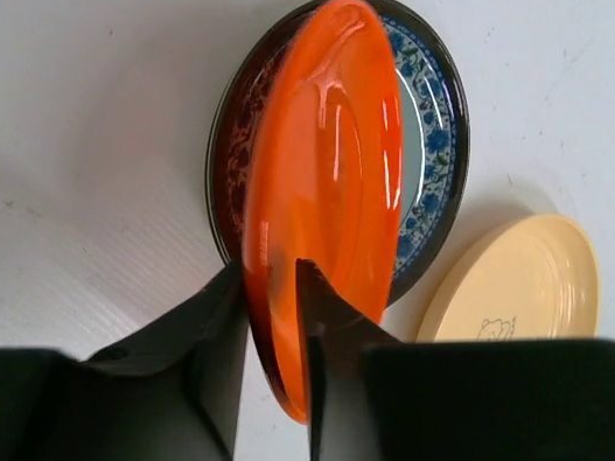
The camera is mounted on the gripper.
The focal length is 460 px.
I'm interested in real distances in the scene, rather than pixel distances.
[request] Next, the distance between the spot at <539, 291> and the spot at <542, 392>.
[reply] 35.3 cm.
[request] What's the front-to-back distance from the spot at <252, 278> to the spot at <539, 291>, relative to the camera?
[reply] 22.4 cm.
[request] Distance of the spot at <183, 124> from the lens?
[reply] 18.1 cm.
[request] How much distance separates the camera from the spot at <573, 20>?
[reply] 31.7 cm.
[request] Need to know how much deeper the spot at <81, 166> is than the spot at <542, 392>.
[reply] 13.0 cm.
[request] Give an estimate of the distance between the spot at <483, 47> and the spot at <81, 166>.
[reply] 23.3 cm.
